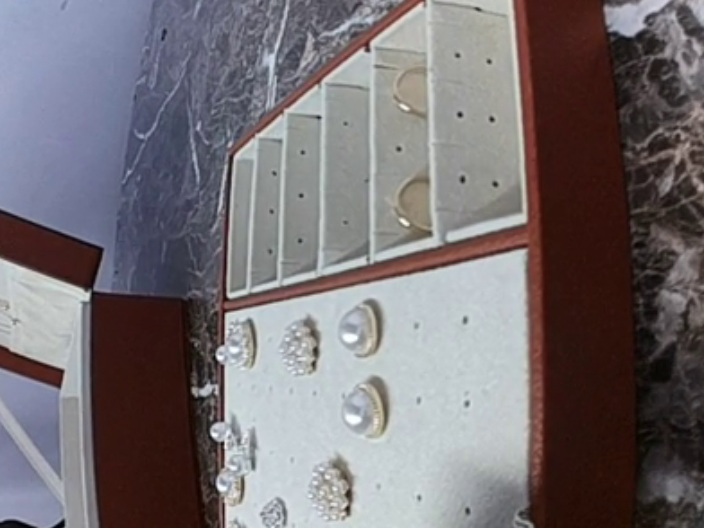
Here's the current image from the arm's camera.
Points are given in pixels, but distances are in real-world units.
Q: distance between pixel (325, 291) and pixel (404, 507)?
5.6cm
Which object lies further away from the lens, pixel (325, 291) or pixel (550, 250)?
pixel (325, 291)
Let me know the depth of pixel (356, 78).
14.4cm
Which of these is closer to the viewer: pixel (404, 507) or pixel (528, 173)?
pixel (528, 173)
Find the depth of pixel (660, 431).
9.1cm
